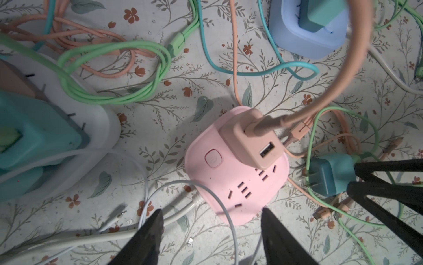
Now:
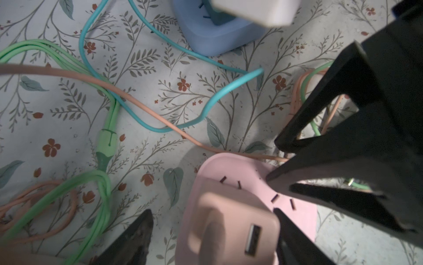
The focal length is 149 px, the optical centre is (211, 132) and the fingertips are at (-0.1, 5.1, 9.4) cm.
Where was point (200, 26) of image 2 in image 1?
[289, 18]
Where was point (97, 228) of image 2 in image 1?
[140, 95]
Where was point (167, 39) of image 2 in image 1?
[258, 8]
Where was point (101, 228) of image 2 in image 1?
[142, 97]
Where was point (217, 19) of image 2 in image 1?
[303, 23]
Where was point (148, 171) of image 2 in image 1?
[190, 86]
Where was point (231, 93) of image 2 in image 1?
[274, 81]
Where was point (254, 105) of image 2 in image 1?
[283, 101]
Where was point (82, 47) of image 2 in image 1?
out of view
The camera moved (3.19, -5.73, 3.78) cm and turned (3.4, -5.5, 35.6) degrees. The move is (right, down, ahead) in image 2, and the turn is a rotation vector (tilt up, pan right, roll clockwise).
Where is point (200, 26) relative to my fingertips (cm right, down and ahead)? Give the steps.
Same point in image 1: (289, 18)
Lens distortion: small
With the camera's turn undone = (289, 18) rotated by (-3.4, 5.5, -35.6) degrees = (224, 1)
Shift in y = 1 - 26 = -25 px
Pixels from centre = 1 - 132 = -131 px
Depth = (focal length * move down - pixels from centre * move ahead) / shift = (149 * (-5.73) - (-131) * 3.78) / (-25) = (-853.77 - (-495.18)) / (-25) = -358.59 / (-25) = 14.3 cm
Right of the camera ≈ -1.1 cm
Down from the camera ≈ -9.5 cm
From the fingertips = (right, down, depth) - fingertips = (-1.1, -9.5, 14.3) - (-0.1, 5.1, 9.4) = (-1.0, -14.6, 4.9) cm
Between the fingers? no
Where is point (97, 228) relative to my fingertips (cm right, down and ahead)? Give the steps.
Same point in image 1: (140, 95)
Lens distortion: small, but non-square pixels can throw off triangulation
Estimated depth ≈ 12.4 cm
Right of the camera ≈ -9.5 cm
Down from the camera ≈ 7.5 cm
From the fingertips = (right, down, depth) - fingertips = (-9.5, 7.5, 12.4) - (-0.1, 5.1, 9.4) = (-9.4, 2.4, 3.0) cm
Between the fingers? no
